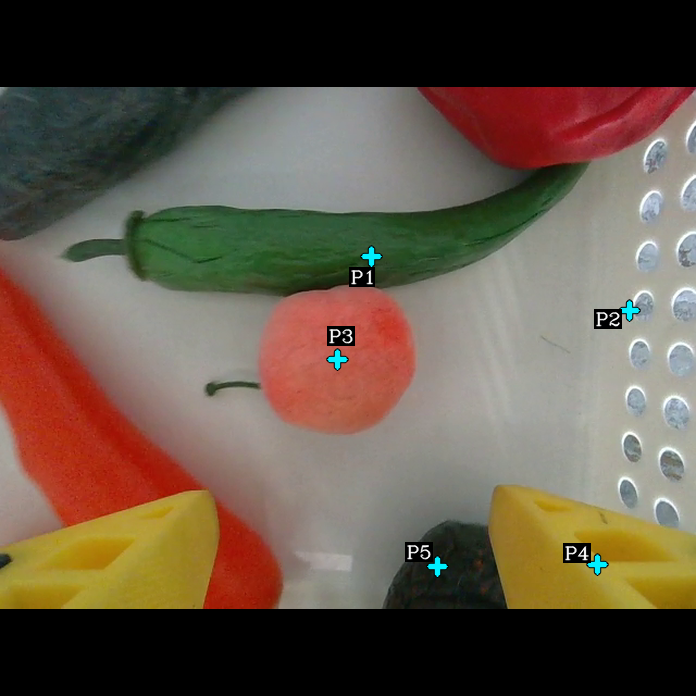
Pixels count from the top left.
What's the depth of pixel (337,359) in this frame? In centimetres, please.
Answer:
10.6 cm
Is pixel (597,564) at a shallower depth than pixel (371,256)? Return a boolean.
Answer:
true
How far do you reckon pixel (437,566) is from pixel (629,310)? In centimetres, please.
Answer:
9.8 cm
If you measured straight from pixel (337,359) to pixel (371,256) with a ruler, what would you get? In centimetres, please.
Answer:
3.6 cm
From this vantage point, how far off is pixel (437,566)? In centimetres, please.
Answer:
11.9 cm
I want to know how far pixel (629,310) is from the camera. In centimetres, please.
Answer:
13.2 cm
